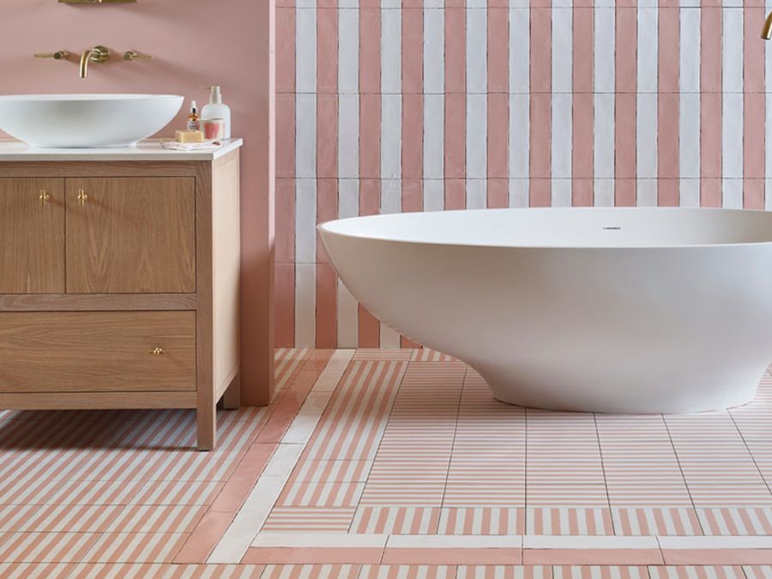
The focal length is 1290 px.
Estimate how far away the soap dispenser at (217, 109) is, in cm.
347.5
